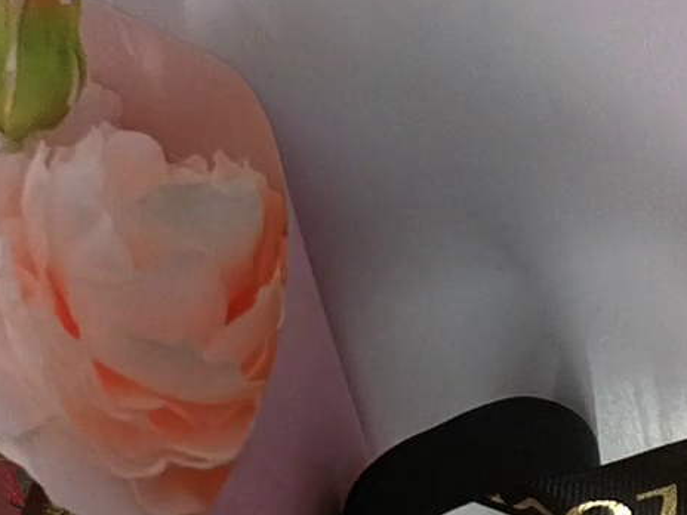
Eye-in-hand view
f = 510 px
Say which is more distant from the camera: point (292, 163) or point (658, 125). point (292, 163)
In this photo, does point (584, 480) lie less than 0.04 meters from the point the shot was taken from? no
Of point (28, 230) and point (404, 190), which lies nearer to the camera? point (28, 230)
